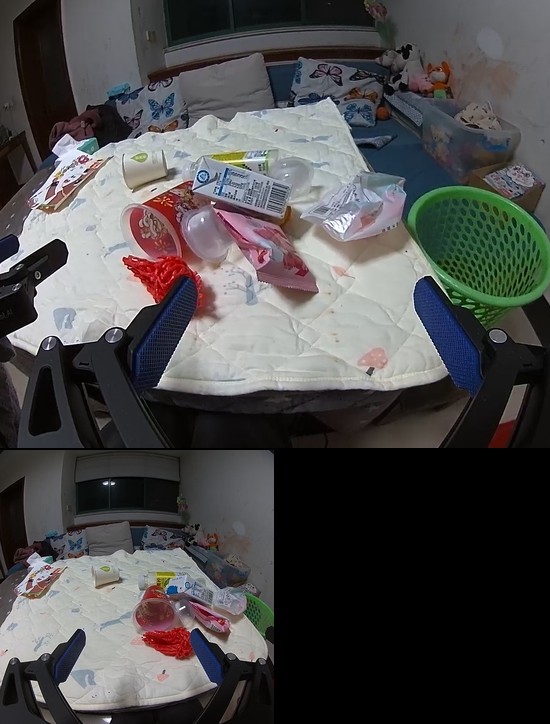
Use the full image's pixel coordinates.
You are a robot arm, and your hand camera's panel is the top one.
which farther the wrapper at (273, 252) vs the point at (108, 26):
The point at (108, 26)
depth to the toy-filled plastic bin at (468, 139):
0.755 meters
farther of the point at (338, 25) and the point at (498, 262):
The point at (338, 25)
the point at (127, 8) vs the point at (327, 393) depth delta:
1.123 meters
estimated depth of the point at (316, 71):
1.496 meters
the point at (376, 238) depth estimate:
0.306 meters
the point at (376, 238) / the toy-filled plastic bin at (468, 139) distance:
0.802 meters
